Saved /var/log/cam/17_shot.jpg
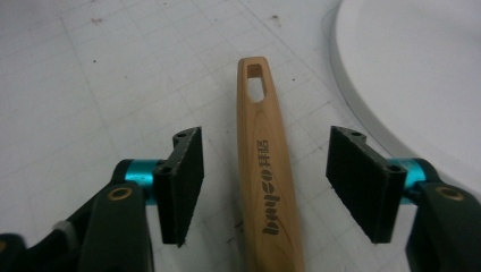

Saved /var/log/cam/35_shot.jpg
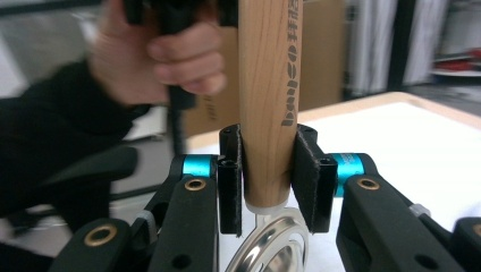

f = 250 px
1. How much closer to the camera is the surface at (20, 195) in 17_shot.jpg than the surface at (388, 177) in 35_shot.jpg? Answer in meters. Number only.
0.227
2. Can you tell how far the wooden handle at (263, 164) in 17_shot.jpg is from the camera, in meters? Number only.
0.105
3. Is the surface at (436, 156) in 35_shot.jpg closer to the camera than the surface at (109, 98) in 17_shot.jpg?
No
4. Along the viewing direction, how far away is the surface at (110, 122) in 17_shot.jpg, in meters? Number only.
0.147
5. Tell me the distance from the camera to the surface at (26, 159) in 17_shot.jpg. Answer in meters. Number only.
0.138
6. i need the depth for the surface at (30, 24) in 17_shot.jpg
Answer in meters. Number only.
0.192
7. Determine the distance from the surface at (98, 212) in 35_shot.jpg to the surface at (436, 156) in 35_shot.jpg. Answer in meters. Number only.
0.560
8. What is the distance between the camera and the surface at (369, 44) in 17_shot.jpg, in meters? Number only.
0.150
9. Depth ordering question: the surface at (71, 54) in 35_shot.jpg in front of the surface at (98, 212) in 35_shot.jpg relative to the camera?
No
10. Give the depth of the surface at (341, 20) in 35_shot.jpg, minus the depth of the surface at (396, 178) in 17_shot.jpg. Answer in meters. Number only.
1.771
